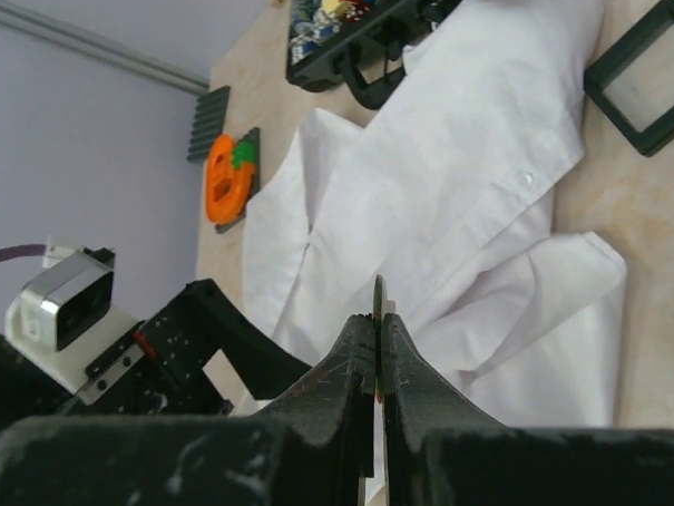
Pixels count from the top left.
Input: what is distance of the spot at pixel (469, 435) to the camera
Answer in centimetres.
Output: ~3.2cm.
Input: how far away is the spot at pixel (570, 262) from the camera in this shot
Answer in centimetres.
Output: ~31.3cm.
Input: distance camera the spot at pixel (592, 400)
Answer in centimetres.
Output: ~28.7cm.
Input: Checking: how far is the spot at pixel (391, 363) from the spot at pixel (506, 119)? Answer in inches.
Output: ~10.5in.
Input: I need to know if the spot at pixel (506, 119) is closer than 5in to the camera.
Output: No.
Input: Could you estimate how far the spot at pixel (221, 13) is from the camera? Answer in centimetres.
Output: ~81.5cm.
